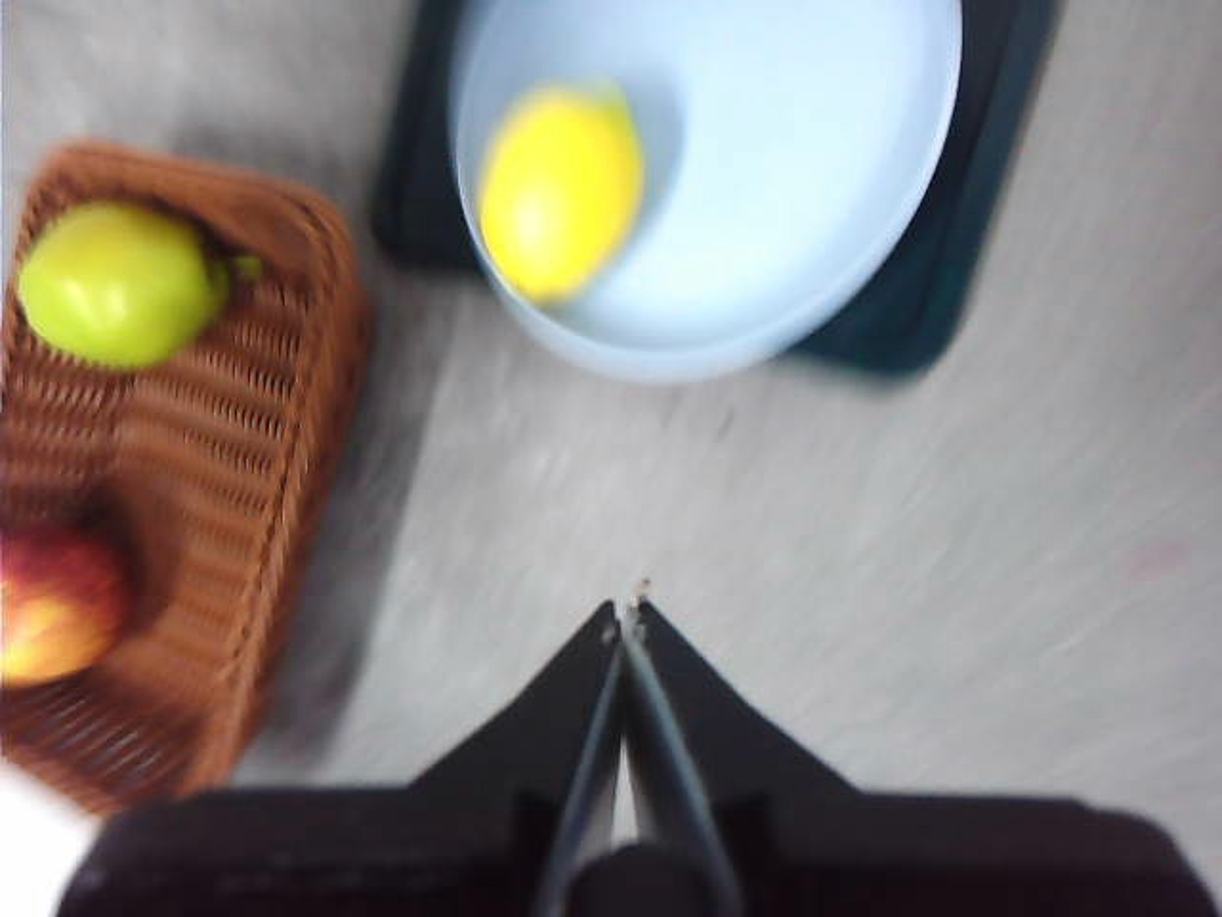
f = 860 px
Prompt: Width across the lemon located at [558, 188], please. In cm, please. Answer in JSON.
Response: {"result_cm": 6.2}

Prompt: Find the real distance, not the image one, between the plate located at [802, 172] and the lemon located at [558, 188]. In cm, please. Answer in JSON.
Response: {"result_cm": 9.2}

